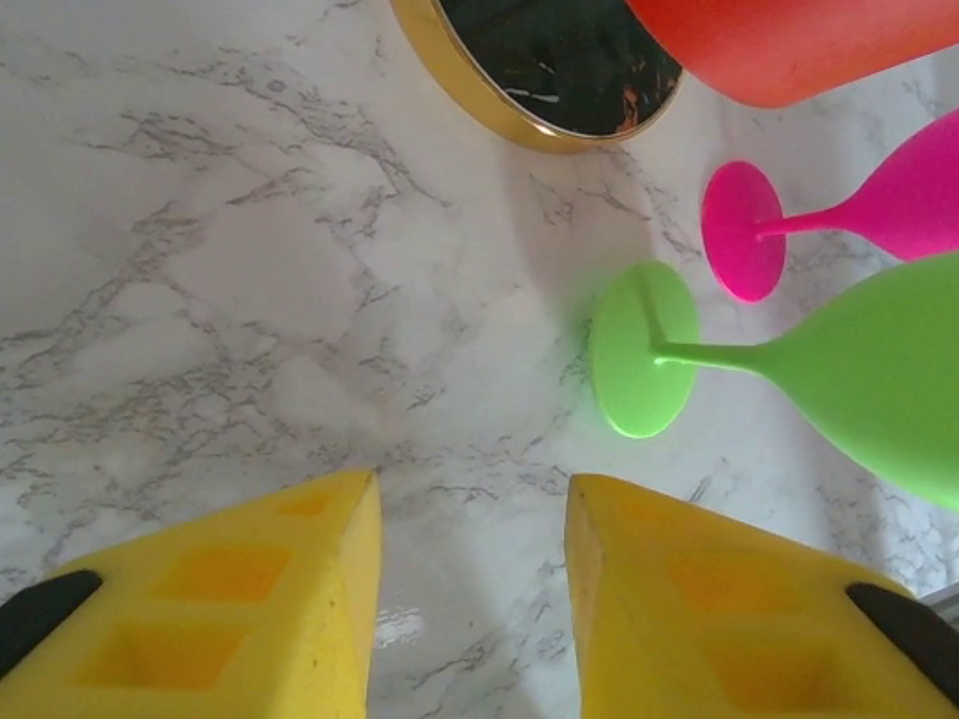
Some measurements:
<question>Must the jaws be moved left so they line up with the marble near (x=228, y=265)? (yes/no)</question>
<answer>yes</answer>
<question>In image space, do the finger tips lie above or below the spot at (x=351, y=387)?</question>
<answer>below</answer>
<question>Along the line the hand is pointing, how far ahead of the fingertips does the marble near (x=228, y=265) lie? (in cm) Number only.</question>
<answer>11.2</answer>
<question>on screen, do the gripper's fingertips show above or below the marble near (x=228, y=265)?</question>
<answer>below</answer>
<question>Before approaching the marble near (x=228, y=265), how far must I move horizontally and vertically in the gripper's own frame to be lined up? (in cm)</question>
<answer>left: 7.5, down: 2.1</answer>
